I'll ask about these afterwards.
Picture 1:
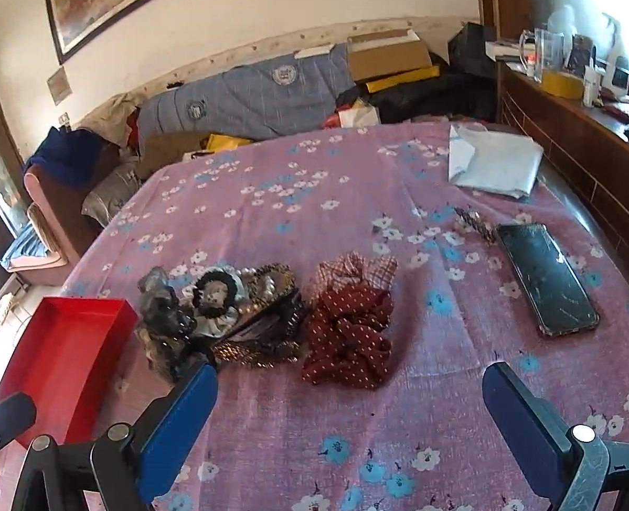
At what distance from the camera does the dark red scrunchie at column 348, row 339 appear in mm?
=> It's 256 millimeters away.
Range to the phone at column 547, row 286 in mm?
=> Depth: 265 millimeters.
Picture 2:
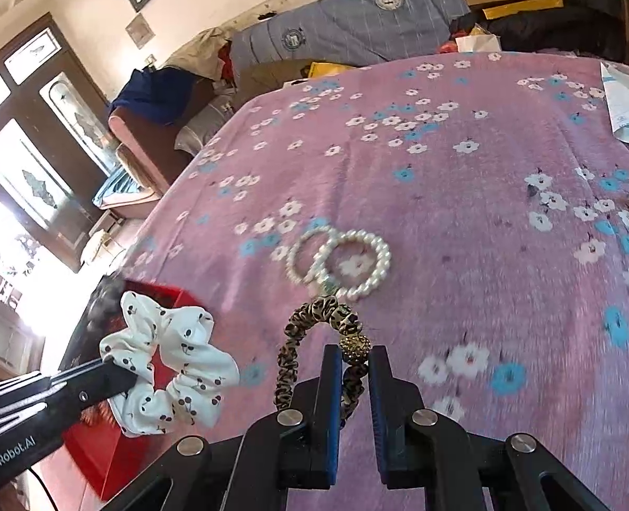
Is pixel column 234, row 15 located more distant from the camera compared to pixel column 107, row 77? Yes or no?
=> no
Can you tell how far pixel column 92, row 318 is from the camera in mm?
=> The camera is 311 millimeters from pixel column 92, row 318.
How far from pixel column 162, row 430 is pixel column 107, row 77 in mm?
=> It's about 3949 millimeters.
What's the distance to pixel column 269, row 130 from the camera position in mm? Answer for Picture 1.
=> Maybe 1603 millimeters.
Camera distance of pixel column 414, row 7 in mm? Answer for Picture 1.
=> Roughly 1305 millimeters from the viewpoint.
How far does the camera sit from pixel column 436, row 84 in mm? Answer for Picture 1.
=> I'd say 1094 millimeters.
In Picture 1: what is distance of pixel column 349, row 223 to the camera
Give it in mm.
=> Approximately 423 millimeters.
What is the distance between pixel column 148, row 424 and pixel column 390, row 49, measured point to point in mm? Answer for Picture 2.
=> 1588 millimeters
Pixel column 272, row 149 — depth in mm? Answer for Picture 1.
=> It's about 685 millimeters away.
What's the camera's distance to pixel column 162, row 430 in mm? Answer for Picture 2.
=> I'd estimate 151 millimeters.
